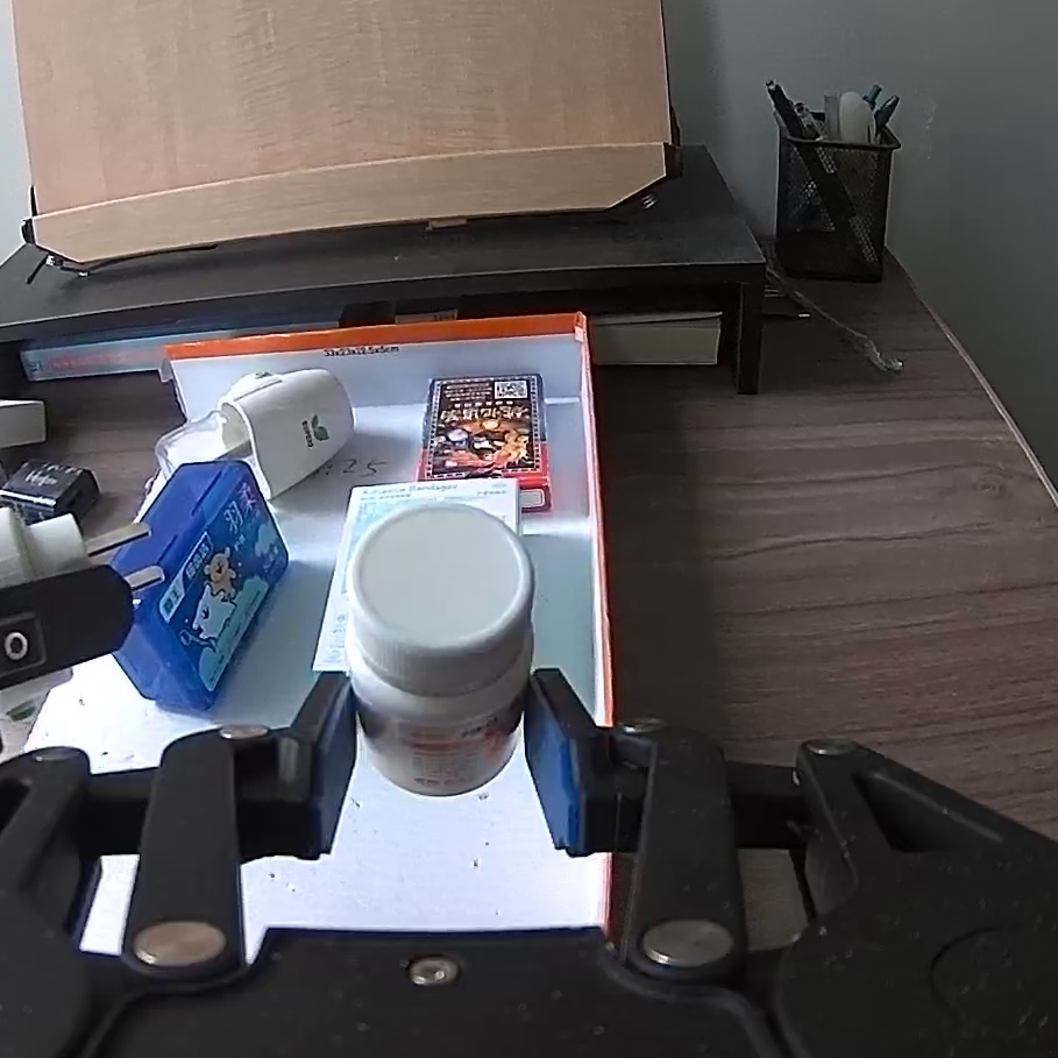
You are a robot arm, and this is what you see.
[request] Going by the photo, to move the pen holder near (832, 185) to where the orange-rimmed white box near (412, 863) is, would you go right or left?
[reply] Left.
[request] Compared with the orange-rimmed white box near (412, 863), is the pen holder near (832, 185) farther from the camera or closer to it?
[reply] Farther.
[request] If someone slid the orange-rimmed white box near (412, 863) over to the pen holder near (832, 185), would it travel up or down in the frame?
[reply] Up.
